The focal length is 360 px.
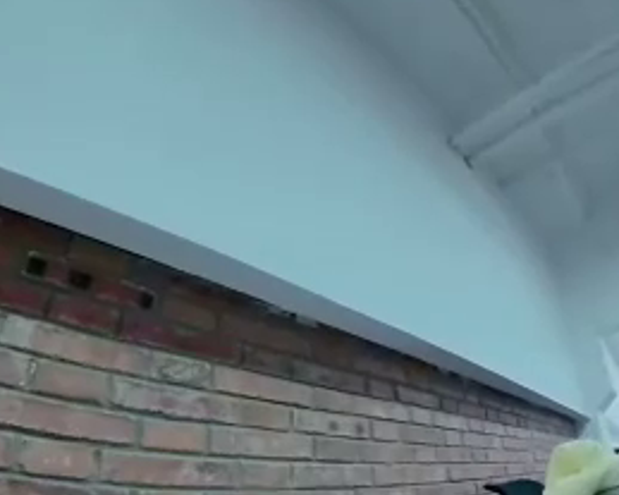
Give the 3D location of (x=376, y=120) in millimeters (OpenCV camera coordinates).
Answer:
(248, -496, 1414)

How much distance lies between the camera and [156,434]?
0.522 metres

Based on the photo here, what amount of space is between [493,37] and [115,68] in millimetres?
2092

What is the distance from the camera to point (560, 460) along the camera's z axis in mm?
153

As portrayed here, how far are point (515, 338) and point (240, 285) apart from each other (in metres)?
1.387

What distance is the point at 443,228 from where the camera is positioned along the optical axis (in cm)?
139.1

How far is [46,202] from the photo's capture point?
51.1 cm

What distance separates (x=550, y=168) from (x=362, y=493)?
9.499ft

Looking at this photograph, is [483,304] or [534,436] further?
[534,436]

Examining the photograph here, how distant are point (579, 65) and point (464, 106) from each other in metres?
0.776

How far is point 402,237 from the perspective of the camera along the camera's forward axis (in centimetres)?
110.6

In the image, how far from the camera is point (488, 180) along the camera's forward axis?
2.490 metres

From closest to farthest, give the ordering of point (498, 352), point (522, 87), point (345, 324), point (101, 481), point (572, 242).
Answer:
point (101, 481), point (345, 324), point (498, 352), point (522, 87), point (572, 242)

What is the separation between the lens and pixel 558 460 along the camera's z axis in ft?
0.507

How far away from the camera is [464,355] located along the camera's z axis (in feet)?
3.436

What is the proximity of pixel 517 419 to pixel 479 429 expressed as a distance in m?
0.506

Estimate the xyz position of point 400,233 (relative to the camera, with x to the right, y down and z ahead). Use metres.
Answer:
(0.277, -0.050, 1.113)

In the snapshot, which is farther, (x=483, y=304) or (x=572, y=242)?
(x=572, y=242)

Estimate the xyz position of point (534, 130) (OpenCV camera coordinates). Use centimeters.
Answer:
(130.6, -77.1, 198.7)

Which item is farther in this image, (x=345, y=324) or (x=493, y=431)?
(x=493, y=431)

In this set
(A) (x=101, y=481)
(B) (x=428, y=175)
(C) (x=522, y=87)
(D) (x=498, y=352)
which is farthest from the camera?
(C) (x=522, y=87)

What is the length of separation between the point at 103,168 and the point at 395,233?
786 millimetres

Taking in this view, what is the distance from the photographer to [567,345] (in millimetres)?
2420
